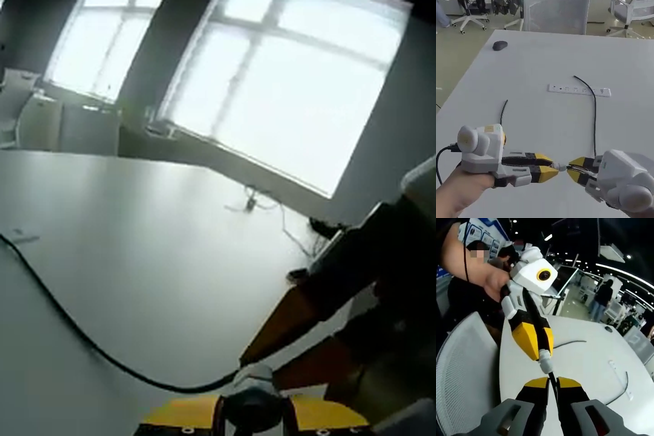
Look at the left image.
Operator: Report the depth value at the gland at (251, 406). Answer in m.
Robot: 0.09
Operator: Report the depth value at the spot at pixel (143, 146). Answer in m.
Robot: 2.57
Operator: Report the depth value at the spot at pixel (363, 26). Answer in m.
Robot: 2.16
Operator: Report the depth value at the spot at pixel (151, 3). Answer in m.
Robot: 3.20
